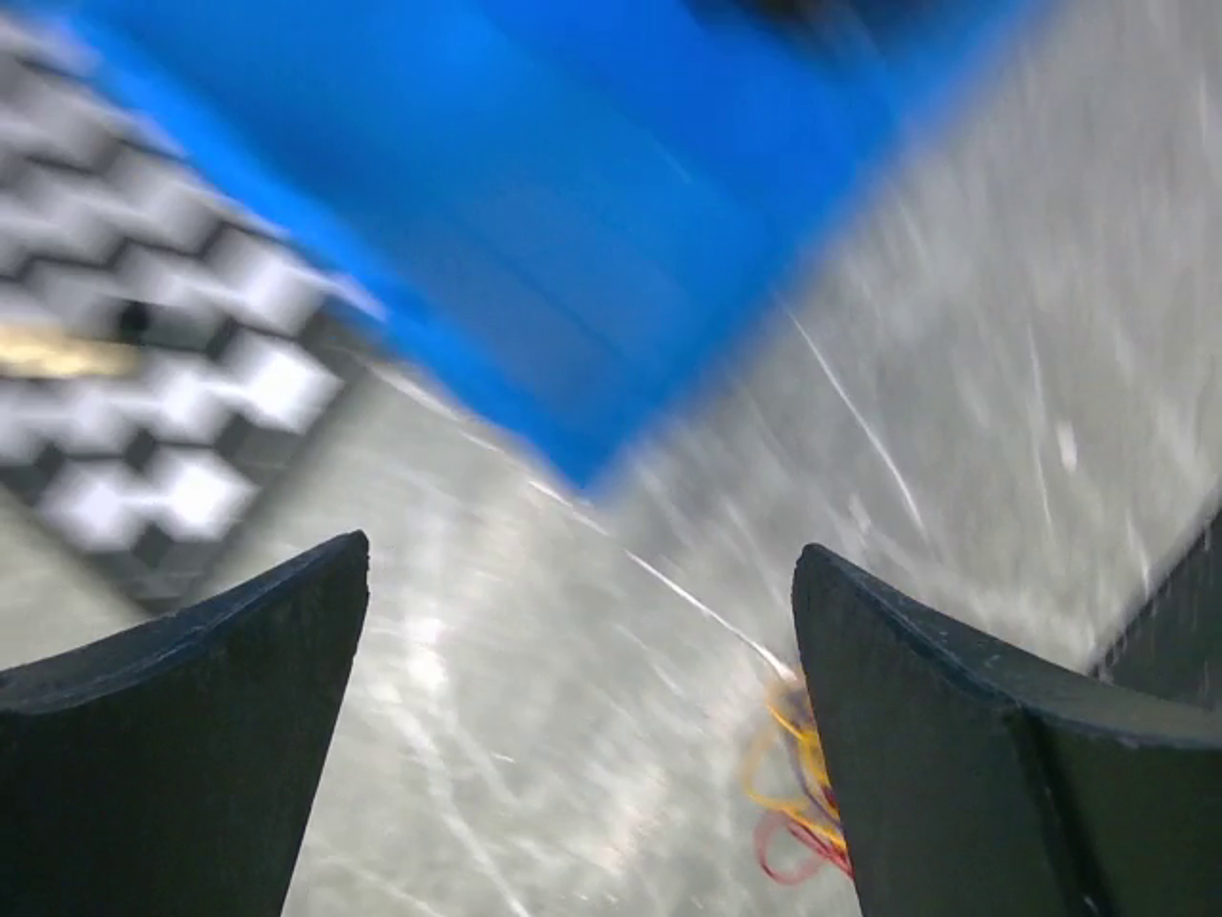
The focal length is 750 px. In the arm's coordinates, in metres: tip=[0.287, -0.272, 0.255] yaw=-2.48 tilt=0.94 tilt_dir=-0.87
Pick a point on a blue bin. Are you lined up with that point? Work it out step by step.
Blue bin: pixel (575, 191)
Where the gripper would land if it went straight down: (629, 524)
Error right in the picture: about -0.021 m
Error up in the picture: about 0.144 m
Picture right, in the arm's axes = (cos(yaw), sin(yaw)) = (cos(-2.48), sin(-2.48)) = (-0.789, -0.614)
Picture up, in the arm's axes = (-sin(yaw), cos(yaw)) = (0.614, -0.789)
Move = error right * picture right + error up * picture up = -0.021 * (-0.789, -0.614) + 0.144 * (0.614, -0.789) = (0.105, -0.101) m
Target = tip + move = (0.287, -0.272) + (0.105, -0.101) = (0.392, -0.373) m
Distance to move = sqrt(0.105^2 + (-0.101)^2) = 0.146 m
Lined up (within 0.02 m)? 0.146 >= 0.02, so no
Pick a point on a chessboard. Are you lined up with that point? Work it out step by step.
Chessboard: pixel (146, 469)
Where the gripper would land if it went straight down: (629, 524)
Error right in the picture: about -0.250 m
Error up in the picture: about 0.027 m
Picture right, in the arm's axes = (cos(yaw), sin(yaw)) = (cos(-2.48), sin(-2.48)) = (-0.789, -0.614)
Picture up, in the arm's axes = (-sin(yaw), cos(yaw)) = (0.614, -0.789)
Move = error right * picture right + error up * picture up = -0.250 * (-0.789, -0.614) + 0.027 * (0.614, -0.789) = (0.214, 0.132) m
Target = tip + move = (0.287, -0.272) + (0.214, 0.132) = (0.501, -0.140) m
Distance to move = sqrt(0.214^2 + 0.132^2) = 0.251 m
Lined up (within 0.02 m)? 0.251 >= 0.02, so no
